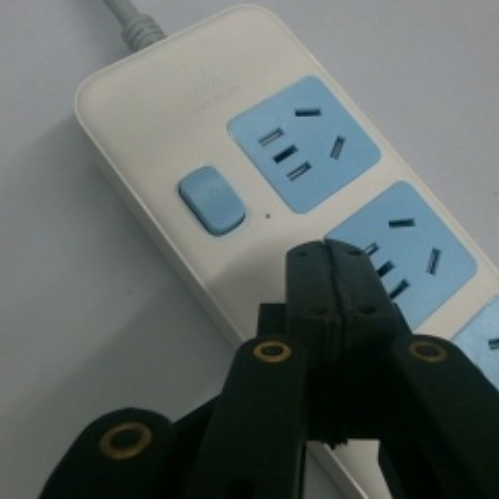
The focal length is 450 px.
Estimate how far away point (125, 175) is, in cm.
11.9
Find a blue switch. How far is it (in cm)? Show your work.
Position in the image: (208, 194)
Endpoints: (191, 172), (234, 228)
Size in the image = √((234 - 191)² + (228 - 172)²) = 71 px
Actual size ≈ 1.9 cm
Distance from the camera = focal length × actual size / size in the image = 450 × 1.9 / 71 = 12.0 cm
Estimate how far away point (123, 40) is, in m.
0.145
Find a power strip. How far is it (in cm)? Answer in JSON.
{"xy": [252, 165], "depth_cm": 12.6}
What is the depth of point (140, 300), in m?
0.137
